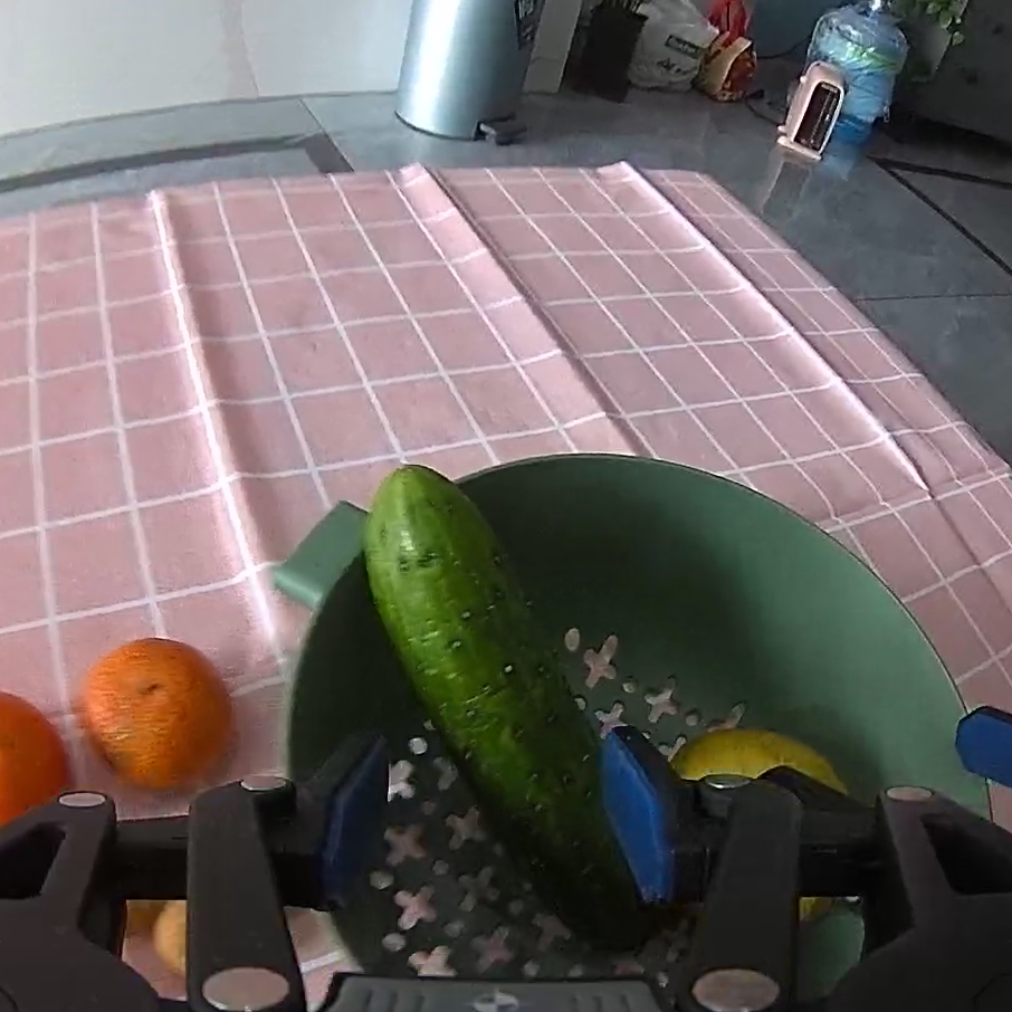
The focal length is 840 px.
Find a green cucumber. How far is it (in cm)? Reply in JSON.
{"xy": [489, 686], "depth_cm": 19.7}
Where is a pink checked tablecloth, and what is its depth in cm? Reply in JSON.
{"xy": [43, 383], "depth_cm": 33.5}
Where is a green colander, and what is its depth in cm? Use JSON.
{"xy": [770, 563], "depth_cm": 26.4}
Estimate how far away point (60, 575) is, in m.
0.277
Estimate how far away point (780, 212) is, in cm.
156.7
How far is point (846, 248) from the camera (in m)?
1.538
